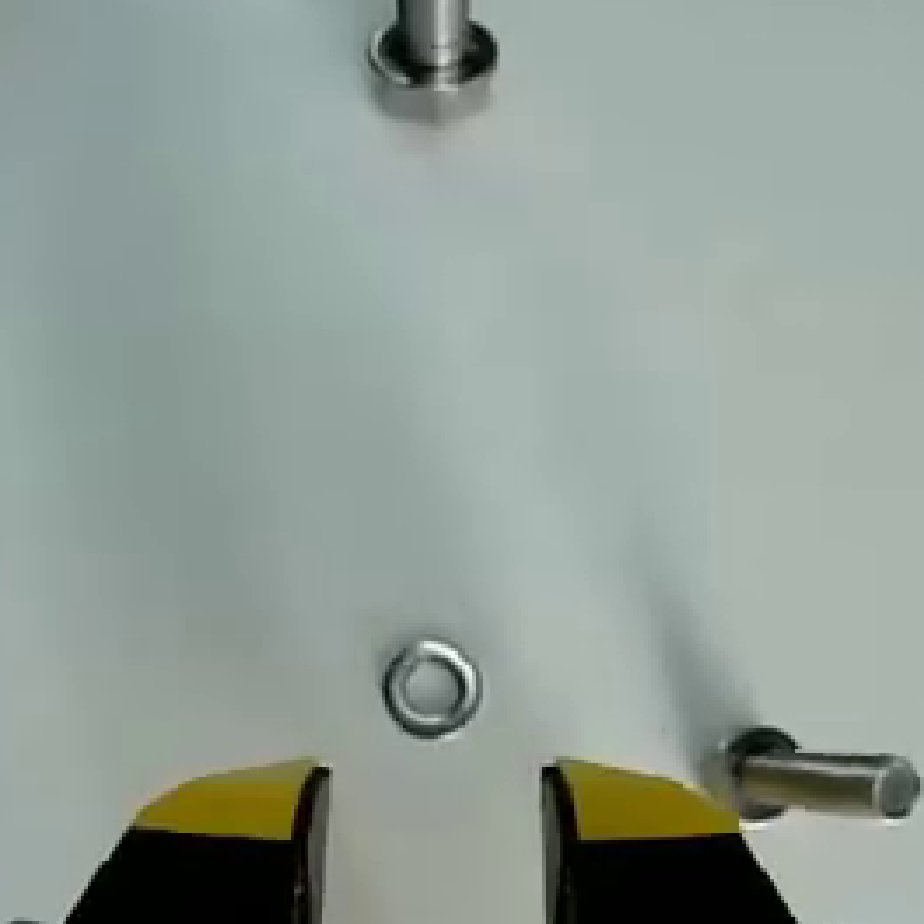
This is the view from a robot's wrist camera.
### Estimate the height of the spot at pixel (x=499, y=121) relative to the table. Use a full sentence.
Measured up from the table, the spot at pixel (x=499, y=121) is at 0.0 in.

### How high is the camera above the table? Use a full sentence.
The lens's height over the table is 6.0 in.

